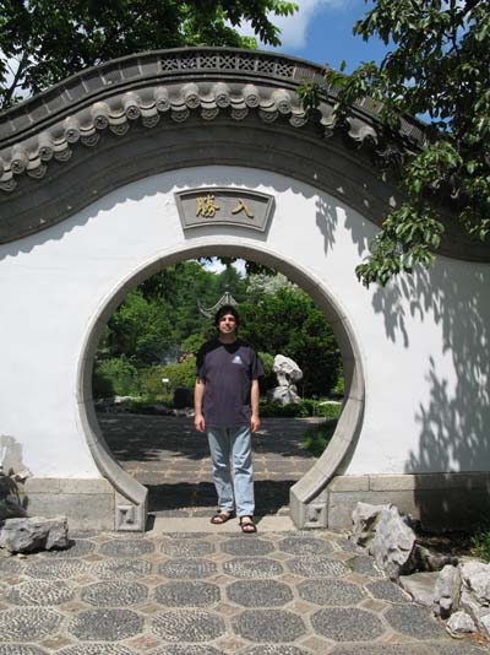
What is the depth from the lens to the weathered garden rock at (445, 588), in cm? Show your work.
Opposite edges: (449, 564), (445, 619)
True span across the line of sight ≈ 35.5 cm
Span in the image = sqrt((449 - 445)^2 + (619 - 564)^2) = 55 px
Focal length ≈ 630 px
Depth = focal length * true span / span in the image = 630 * 35.5 / 55 = 406.6 cm
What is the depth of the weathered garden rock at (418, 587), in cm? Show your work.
Opposite edges: (398, 582), (436, 582)
True span across the line of sight ≈ 27.1 cm
Span in the image = 436 - 398 = 38 px
Depth = focal length * true span / span in the image = 630 * 27.1 / 38 = 449.3 cm
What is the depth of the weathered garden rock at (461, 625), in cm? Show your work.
Opposite edges: (445, 627), (476, 627)
True span across the line of sight ≈ 19.2 cm
Span in the image = 476 - 445 = 31 px
Depth = focal length * true span / span in the image = 630 * 19.2 / 31 = 390.2 cm
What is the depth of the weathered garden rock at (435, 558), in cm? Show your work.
Opposite edges: (413, 548), (457, 564)
True span across the line of sight ≈ 35.4 cm
Span in the image = sqrt((457 - 413)^2 + (564 - 548)^2) = 47 px
Depth = focal length * true span / span in the image = 630 * 35.4 / 47 = 474.5 cm
